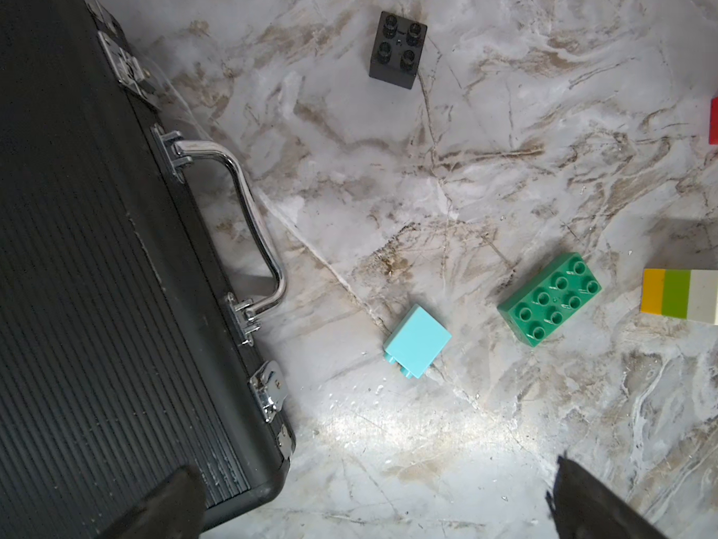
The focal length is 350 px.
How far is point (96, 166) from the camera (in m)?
0.183
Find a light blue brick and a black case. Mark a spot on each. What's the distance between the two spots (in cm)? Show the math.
Light blue brick: at (420, 336), depth ≈ 24.9 cm
Black case: at (74, 369), depth ≈ 18.8 cm
Gap in the image plane ≈ 19.2 cm
Depth gap = 24.9 − 18.8 = 6.1 cm
Total distance = √(gap in the image plane² + depth gap²) = √(19.2² + 6.1²) = 20.1 cm
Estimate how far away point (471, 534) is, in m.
0.276
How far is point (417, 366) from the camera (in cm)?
25.0
